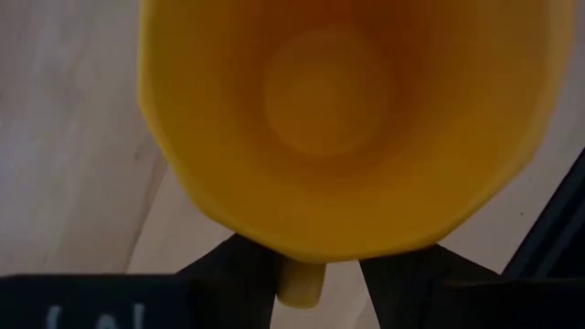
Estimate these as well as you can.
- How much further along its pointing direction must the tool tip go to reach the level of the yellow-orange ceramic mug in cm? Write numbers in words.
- two centimetres
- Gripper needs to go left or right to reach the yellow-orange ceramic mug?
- right
